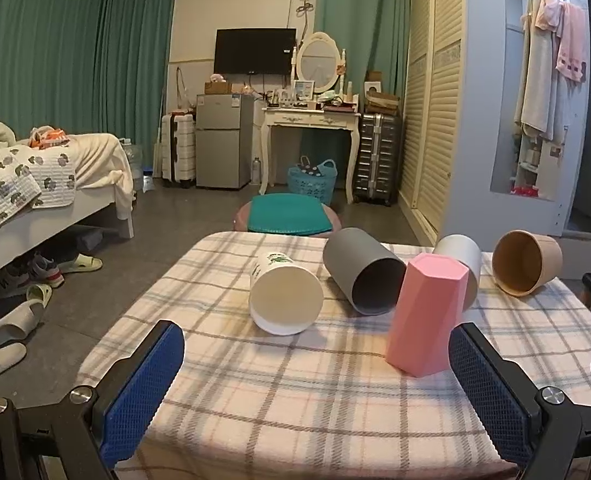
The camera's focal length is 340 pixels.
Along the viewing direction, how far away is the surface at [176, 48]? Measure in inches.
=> About 109.5 inches.
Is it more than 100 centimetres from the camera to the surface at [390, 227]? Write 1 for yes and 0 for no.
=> 1
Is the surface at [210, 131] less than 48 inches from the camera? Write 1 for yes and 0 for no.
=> 0
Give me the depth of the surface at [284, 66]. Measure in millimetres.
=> Roughly 2661 millimetres from the viewpoint.
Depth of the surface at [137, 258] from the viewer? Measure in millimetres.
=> Depth: 1557 millimetres.
